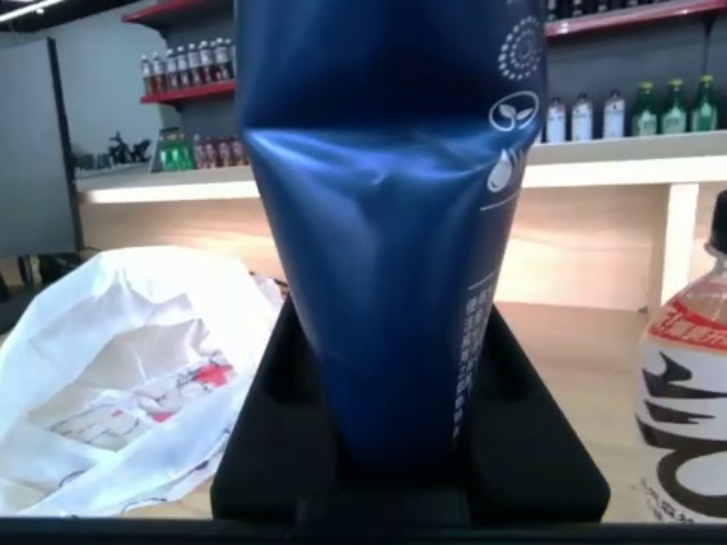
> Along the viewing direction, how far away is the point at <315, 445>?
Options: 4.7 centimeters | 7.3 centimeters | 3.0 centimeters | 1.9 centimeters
7.3 centimeters
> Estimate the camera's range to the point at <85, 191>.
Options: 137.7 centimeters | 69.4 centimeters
69.4 centimeters
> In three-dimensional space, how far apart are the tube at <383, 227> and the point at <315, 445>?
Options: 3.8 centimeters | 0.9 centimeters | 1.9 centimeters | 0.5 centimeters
3.8 centimeters
